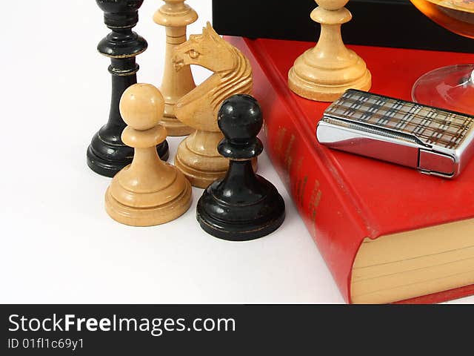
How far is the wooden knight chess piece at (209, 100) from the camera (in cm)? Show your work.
Edge pixels: (207, 22), (206, 187)
Physical span: about 6.2 cm
Apparent span = sqrt((207 - 206)^2 + (187 - 22)^2) = 165 px
Focal length: about 1530 px
Distance from the camera = focal length * physical span / apparent span = 1530 * 6.2 / 165 = 57.5 cm
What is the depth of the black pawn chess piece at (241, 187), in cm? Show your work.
Edge pixels: (224, 100), (259, 238)
Physical span: about 5.2 cm
Apparent span = sqrt((259 - 224)^2 + (238 - 100)^2) = 142 px
Distance from the camera = focal length * physical span / apparent span = 1530 * 5.2 / 142 = 56.0 cm
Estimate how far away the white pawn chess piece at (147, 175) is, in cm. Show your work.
Edge pixels: (148, 83), (147, 226)
Physical span: about 5.3 cm
Apparent span = sqrt((148 - 147)^2 + (226 - 83)^2) = 143 px
Distance from the camera = focal length * physical span / apparent span = 1530 * 5.3 / 143 = 56.7 cm
